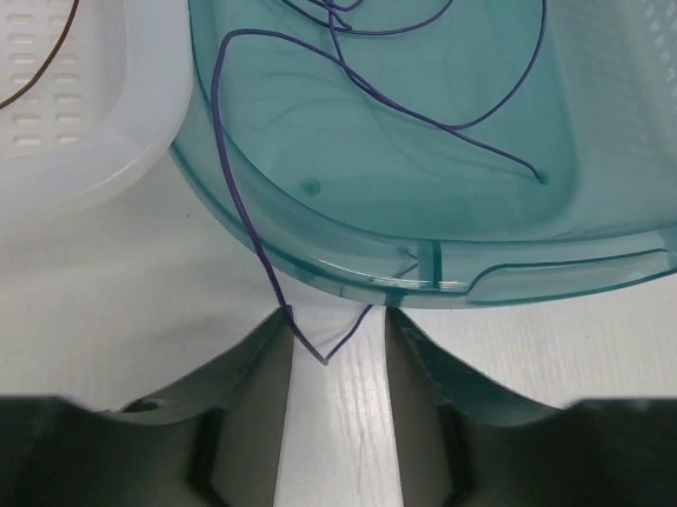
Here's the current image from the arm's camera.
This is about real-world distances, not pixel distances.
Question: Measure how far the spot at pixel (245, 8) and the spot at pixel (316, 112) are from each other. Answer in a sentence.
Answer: From the spot at pixel (245, 8) to the spot at pixel (316, 112) it is 2.5 inches.

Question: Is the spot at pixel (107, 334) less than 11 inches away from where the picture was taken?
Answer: Yes.

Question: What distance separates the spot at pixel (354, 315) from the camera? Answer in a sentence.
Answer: Relative to the camera, the spot at pixel (354, 315) sits at a depth of 8.2 inches.

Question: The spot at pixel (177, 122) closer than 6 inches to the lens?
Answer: Yes.

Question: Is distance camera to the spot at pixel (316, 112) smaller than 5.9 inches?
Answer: No.

